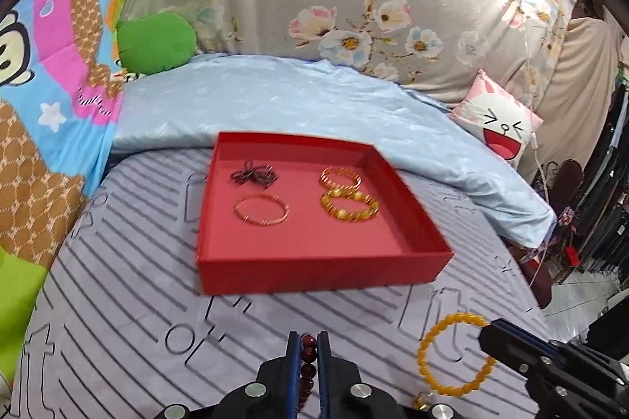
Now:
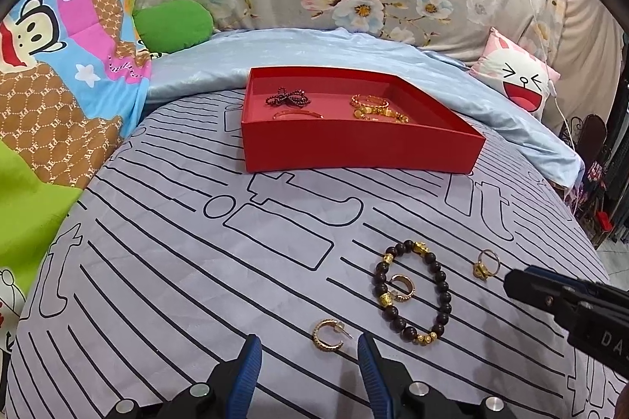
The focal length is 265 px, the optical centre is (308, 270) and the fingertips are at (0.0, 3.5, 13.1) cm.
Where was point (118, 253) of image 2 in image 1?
[92, 378]
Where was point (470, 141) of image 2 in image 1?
[436, 260]
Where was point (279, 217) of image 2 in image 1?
[235, 361]
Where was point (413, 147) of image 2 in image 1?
[375, 272]
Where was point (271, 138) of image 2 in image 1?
[230, 272]
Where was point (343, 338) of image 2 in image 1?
out of view
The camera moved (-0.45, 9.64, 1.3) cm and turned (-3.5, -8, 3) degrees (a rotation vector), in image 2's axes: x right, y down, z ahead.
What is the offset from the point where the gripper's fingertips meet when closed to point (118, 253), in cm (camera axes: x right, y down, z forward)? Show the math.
In image 1: (92, 378)
Lens distortion: too large to triangulate
Depth by eye ≈ 15.9 cm
Right of the camera ≈ -14.1 cm
Down from the camera ≈ -1.2 cm
From the fingertips = (right, down, depth) − fingertips = (-14.1, -1.2, 15.9) − (0.0, 3.5, 13.1) = (-14.1, -4.7, 2.8) cm
Would the fingertips close on that exact spot? no
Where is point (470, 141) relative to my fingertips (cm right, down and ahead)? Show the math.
In image 1: (436, 260)
Lens distortion: too large to triangulate
Depth by eye ≈ 20.4 cm
Right of the camera ≈ 16.2 cm
Down from the camera ≈ -12.8 cm
From the fingertips = (right, down, depth) − fingertips = (16.2, -12.8, 20.4) − (0.0, 3.5, 13.1) = (16.2, -16.3, 7.3) cm
Would the fingertips close on that exact spot? no
